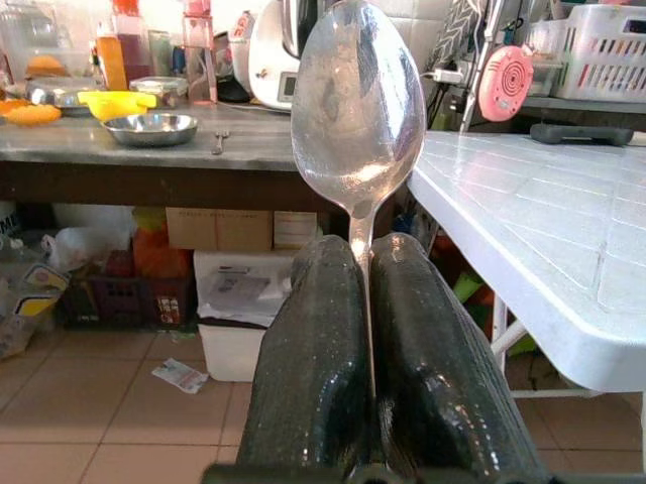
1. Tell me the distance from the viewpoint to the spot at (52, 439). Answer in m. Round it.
0.94 metres
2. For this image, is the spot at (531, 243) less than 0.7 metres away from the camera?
yes
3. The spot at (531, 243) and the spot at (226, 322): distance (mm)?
791 millimetres
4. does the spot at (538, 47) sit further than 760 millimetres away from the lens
yes
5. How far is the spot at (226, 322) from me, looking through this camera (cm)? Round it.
101 centimetres
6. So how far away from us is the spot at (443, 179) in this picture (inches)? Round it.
22 inches
